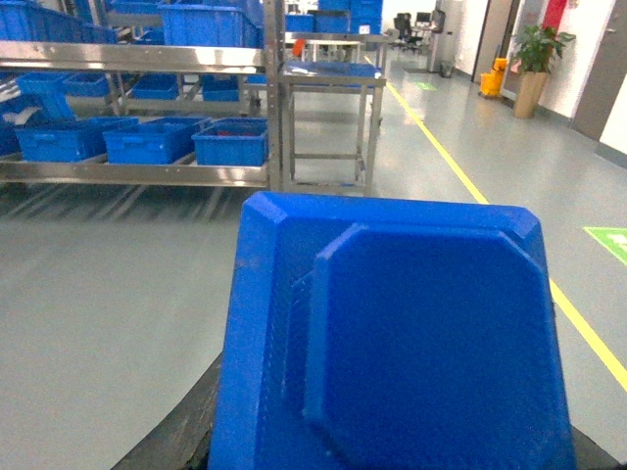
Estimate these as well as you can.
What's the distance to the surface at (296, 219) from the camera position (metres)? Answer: 0.062
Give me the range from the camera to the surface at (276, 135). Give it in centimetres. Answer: 203.8
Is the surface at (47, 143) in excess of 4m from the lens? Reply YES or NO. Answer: NO
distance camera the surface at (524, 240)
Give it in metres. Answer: 0.069
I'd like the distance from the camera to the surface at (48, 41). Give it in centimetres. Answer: 178.6
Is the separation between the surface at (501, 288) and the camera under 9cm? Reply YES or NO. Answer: YES
